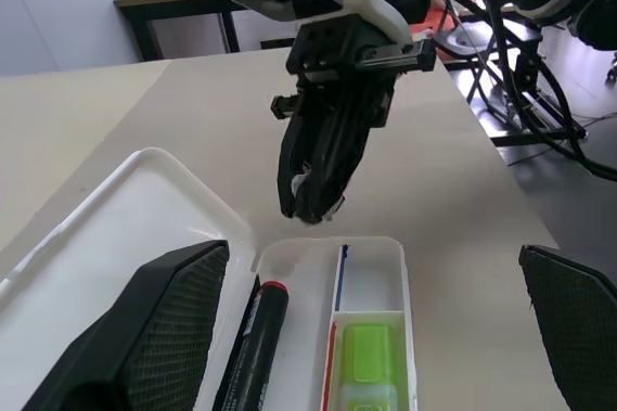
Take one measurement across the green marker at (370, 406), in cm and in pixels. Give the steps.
Physical size ≈ 2.5 cm
Endpoints: (339, 406), (397, 406)
Apparent size = 397 - 339 = 58 px
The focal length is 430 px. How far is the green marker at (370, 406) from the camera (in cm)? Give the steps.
Depth = focal length · physical size / apparent size = 430 · 2.5 / 58 = 18.5 cm
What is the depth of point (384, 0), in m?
0.21
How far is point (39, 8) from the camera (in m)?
0.88
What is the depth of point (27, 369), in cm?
14.0
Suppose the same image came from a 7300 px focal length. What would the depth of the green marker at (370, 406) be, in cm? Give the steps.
Depth = focal length · physical size / apparent size = 7300 · 2.5 / 58 = 314.7 cm
